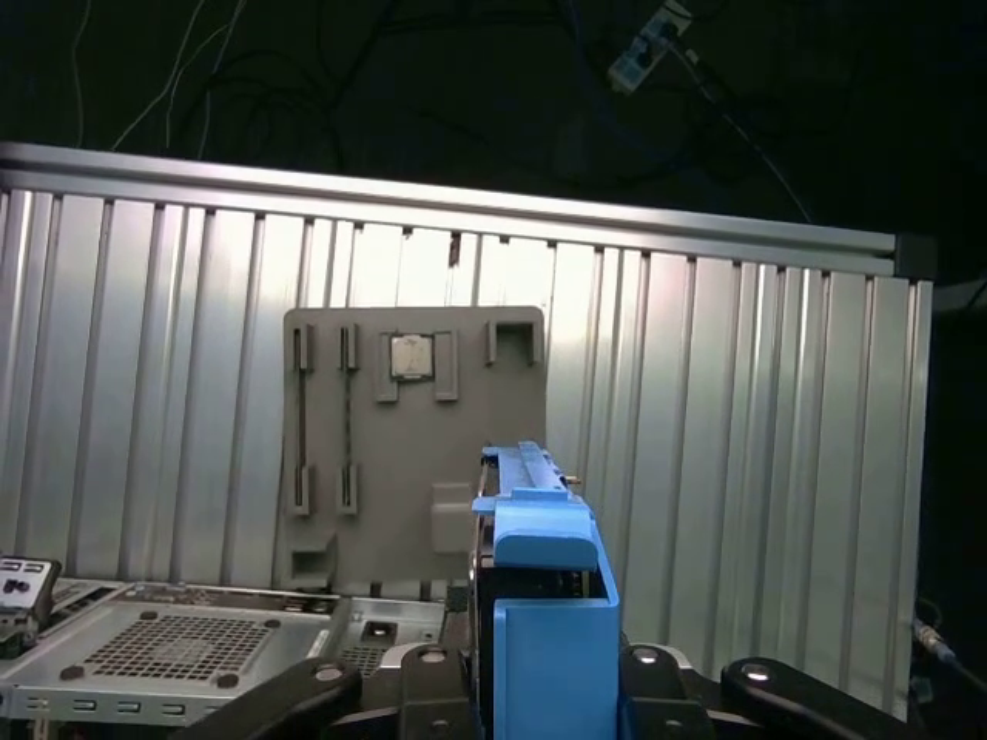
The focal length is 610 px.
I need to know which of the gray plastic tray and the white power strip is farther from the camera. The white power strip
